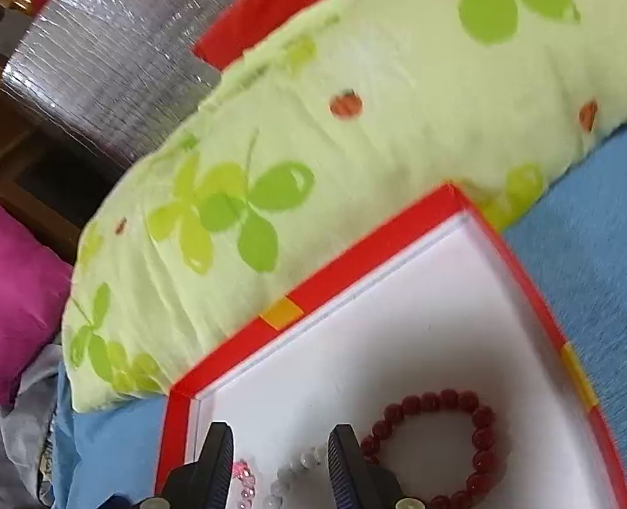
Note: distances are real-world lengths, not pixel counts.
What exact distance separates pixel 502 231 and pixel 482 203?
21 mm

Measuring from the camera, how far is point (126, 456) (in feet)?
1.139

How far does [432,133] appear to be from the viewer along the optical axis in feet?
0.655

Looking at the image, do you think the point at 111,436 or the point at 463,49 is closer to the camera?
the point at 463,49

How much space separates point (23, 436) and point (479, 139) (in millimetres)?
747

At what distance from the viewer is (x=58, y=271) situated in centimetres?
61.0

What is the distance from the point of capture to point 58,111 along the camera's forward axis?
74.3 cm

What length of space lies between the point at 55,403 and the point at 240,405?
1.613ft

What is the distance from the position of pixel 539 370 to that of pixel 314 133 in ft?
0.573

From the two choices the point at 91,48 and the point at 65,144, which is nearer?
the point at 91,48

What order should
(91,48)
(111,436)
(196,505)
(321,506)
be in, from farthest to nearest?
(91,48) → (111,436) → (321,506) → (196,505)

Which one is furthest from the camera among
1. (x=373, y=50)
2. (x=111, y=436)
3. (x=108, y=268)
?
(x=111, y=436)

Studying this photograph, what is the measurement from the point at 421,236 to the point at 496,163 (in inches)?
2.43

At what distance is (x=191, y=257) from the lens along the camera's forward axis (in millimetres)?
278

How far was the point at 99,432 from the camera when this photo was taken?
1.422 ft

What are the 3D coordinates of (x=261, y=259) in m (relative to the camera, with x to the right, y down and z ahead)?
(-0.034, 0.003, 0.254)

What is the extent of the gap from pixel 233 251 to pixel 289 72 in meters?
0.134

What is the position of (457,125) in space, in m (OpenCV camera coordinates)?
(0.077, -0.072, 0.192)

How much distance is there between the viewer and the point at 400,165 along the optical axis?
212 mm

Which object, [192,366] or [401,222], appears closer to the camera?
[401,222]

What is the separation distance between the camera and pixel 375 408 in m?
0.182

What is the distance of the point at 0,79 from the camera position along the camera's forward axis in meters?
0.647

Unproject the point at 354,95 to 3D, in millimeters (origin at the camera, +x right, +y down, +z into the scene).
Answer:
(25, -94, 217)
